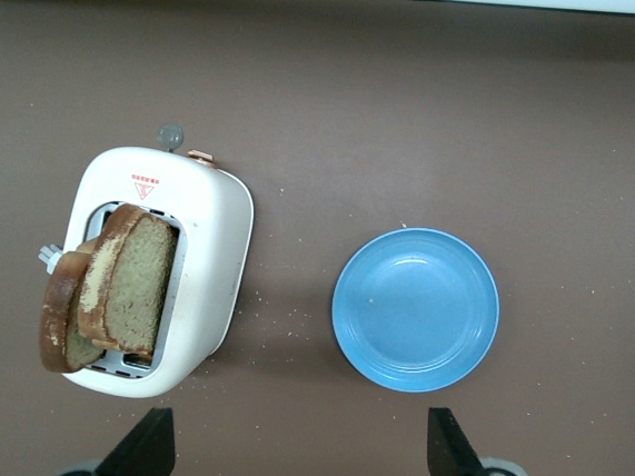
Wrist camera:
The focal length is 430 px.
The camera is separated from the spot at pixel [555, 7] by 514 mm.
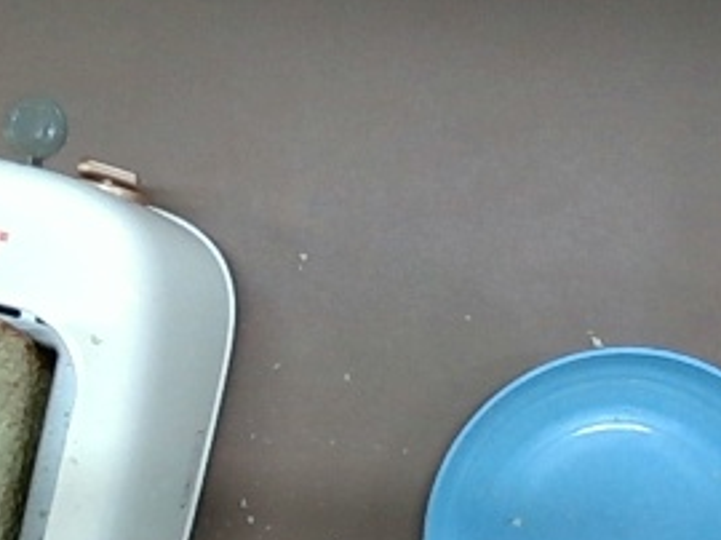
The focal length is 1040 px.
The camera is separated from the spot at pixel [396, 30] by 540 mm.
